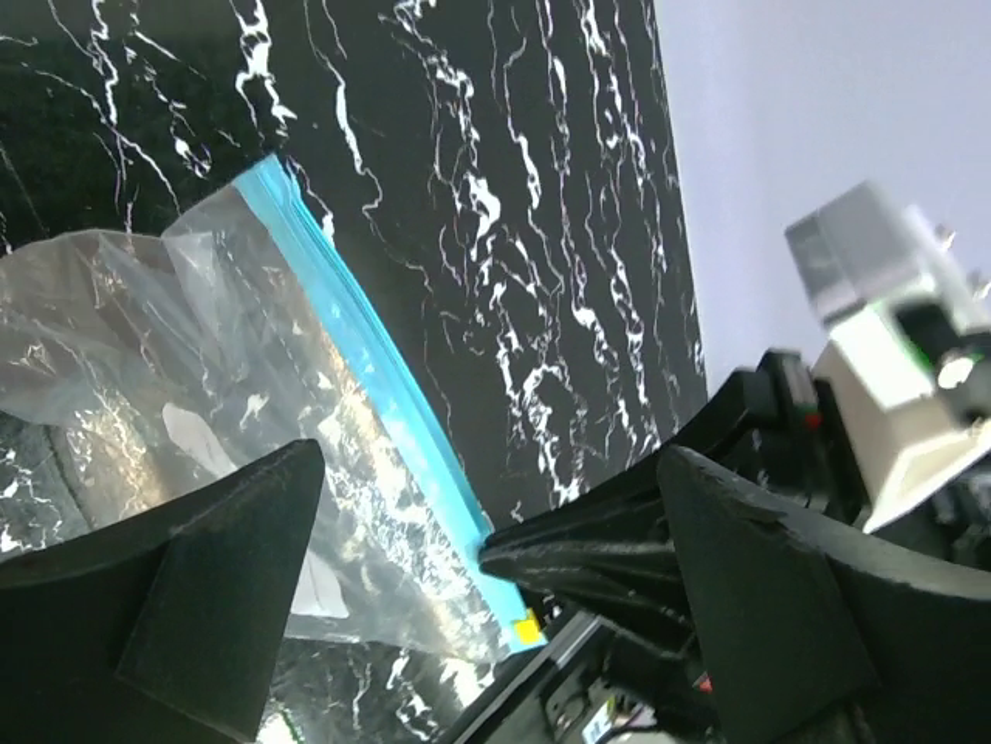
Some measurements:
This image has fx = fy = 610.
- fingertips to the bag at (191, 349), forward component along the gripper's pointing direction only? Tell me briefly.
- I'd say 11.8cm.
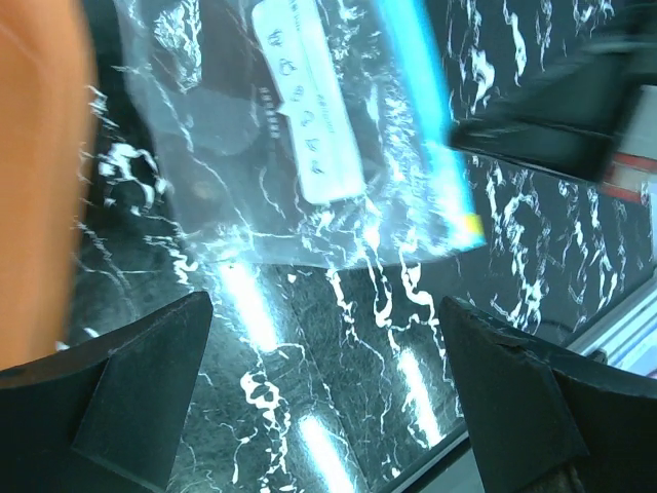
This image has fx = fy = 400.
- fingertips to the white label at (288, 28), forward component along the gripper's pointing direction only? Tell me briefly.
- I'd say 22.3cm.
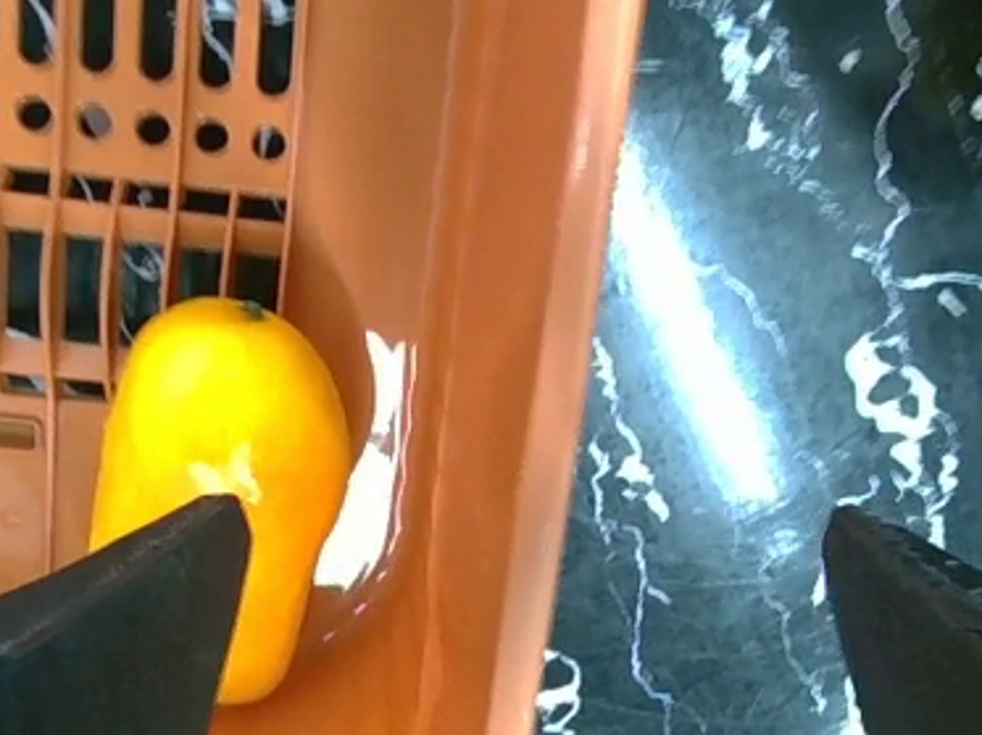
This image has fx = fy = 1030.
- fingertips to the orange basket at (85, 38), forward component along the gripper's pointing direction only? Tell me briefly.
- I'd say 17.3cm.
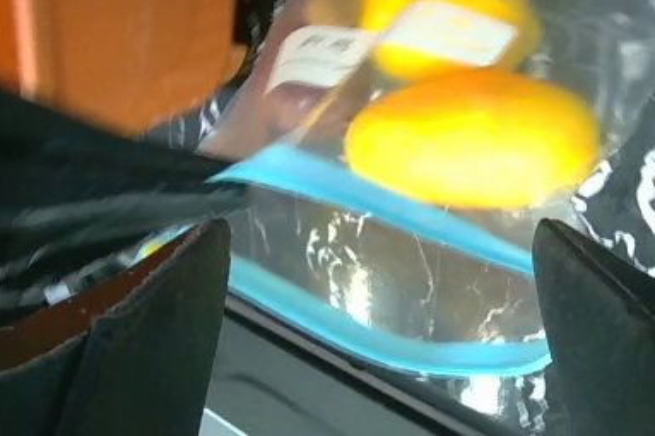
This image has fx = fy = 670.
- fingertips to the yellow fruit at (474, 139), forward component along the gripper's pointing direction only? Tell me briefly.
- I'd say 7.5cm.
